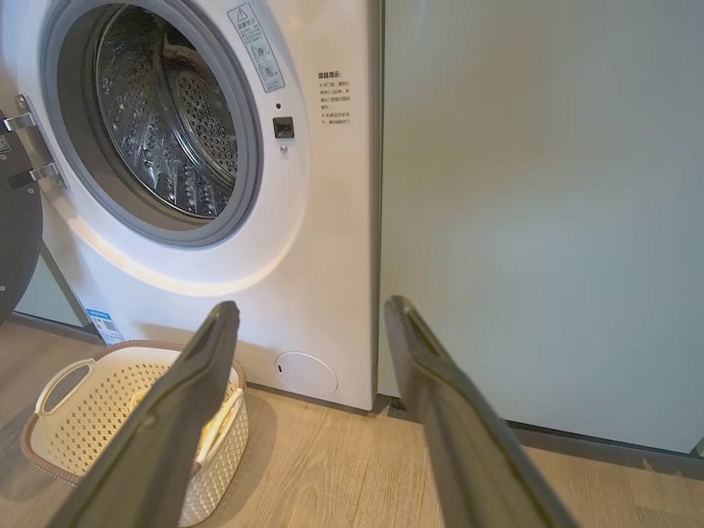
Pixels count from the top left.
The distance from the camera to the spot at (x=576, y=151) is 32 centimetres.
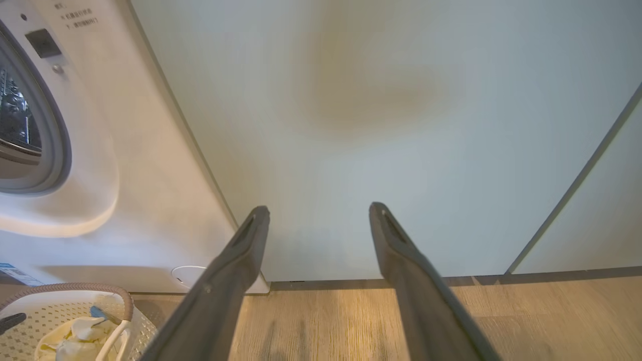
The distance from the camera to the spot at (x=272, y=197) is 29 centimetres.
